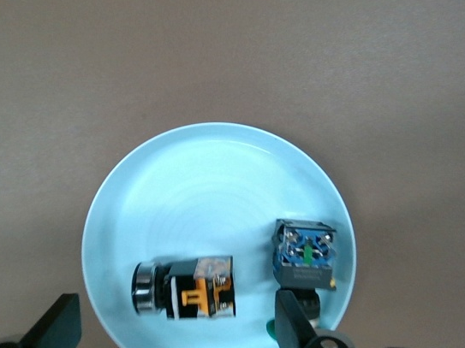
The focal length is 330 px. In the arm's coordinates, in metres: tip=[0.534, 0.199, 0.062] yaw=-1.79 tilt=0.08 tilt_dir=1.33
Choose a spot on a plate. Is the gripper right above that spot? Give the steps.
Plate: at (206, 186)
Where the gripper would land: (194, 250)
Gap right in the picture ~ 0.009 m
Gap up in the picture ~ 0.046 m
Picture right, in the arm's axes = (cos(yaw), sin(yaw)) = (cos(-1.79), sin(-1.79)) = (-0.217, -0.976)
Picture up, in the arm's axes = (-sin(yaw), cos(yaw)) = (0.976, -0.217)
Move = gap right * picture right + gap up * picture up = 0.009 * (-0.217, -0.976) + 0.046 * (0.976, -0.217) = (0.043, -0.019) m
New position = tip + move = (0.534, 0.199) + (0.043, -0.019) = (0.577, 0.180) m
Length of the move = sqrt(0.043**2 + (-0.019)**2) = 0.047 m
Lined up (within 0.02 m)? 0.047 >= 0.02, so no
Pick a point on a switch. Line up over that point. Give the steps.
Switch: at (185, 286)
Where the gripper would land: (194, 250)
Gap right in the picture ~ -0.003 m
Gap up in the picture ~ -0.013 m
Picture right, in the arm's axes = (cos(yaw), sin(yaw)) = (cos(-1.79), sin(-1.79)) = (-0.217, -0.976)
Picture up, in the arm's axes = (-sin(yaw), cos(yaw)) = (0.976, -0.217)
Move = gap right * picture right + gap up * picture up = -0.003 * (-0.217, -0.976) + (-0.013) * (0.976, -0.217) = (-0.012, 0.006) m
New position = tip + move = (0.534, 0.199) + (-0.012, 0.006) = (0.522, 0.205) m
Length of the move = sqrt((-0.012)**2 + 0.006**2) = 0.013 m
Lined up already (within 0.02 m)? 0.013 < 0.02, so yes
